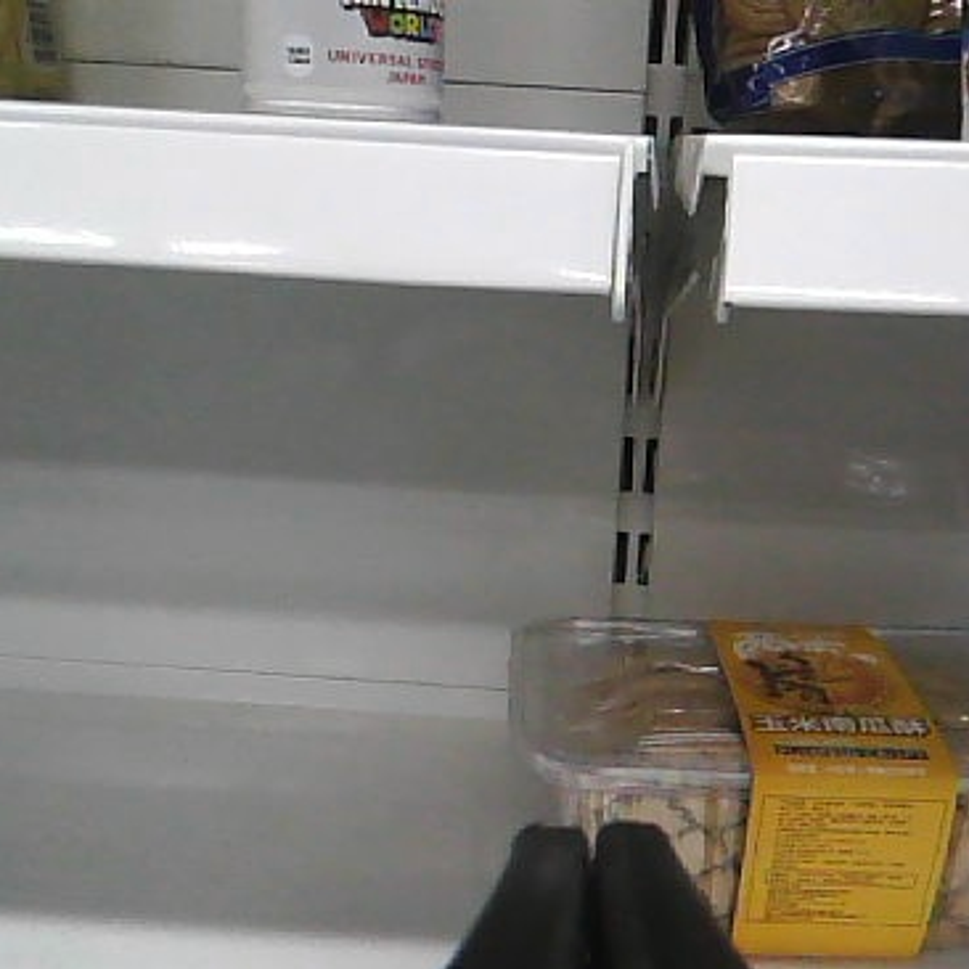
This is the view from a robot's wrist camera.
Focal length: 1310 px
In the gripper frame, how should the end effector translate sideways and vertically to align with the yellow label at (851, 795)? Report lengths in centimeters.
It's 9.3 cm to the right and 15.8 cm down.
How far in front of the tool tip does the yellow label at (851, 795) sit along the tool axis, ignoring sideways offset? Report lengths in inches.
Approx. 11.7 in.
